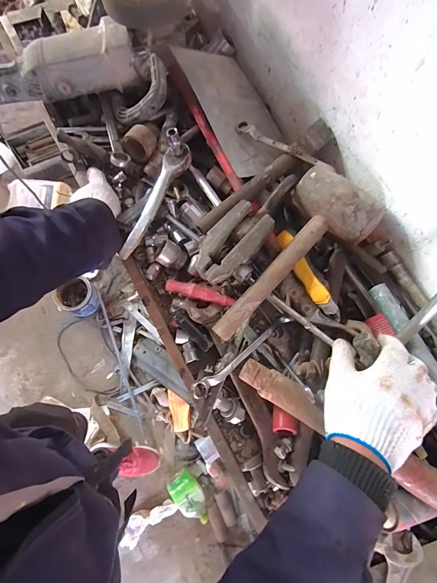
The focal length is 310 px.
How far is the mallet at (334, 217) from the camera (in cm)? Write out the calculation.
Edges: (346, 178), (224, 341)
Actual size across the line of sight ≈ 28.8 cm
Apparent size = sqrt((346 - 224)^2 + (341 - 178)^2) = 204 px
Distance = focal length * actual size / apparent size = 310 * 28.8 / 204 = 43.8 cm
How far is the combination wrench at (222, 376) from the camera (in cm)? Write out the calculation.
Edges: (193, 397), (289, 318)
Actual size across the line of sight ≈ 18.4 cm
Apparent size = sqrt((289 - 193)^2 + (397 - 318)^2) = 124 px
Distance = focal length * actual size / apparent size = 310 * 18.4 / 124 = 46.0 cm
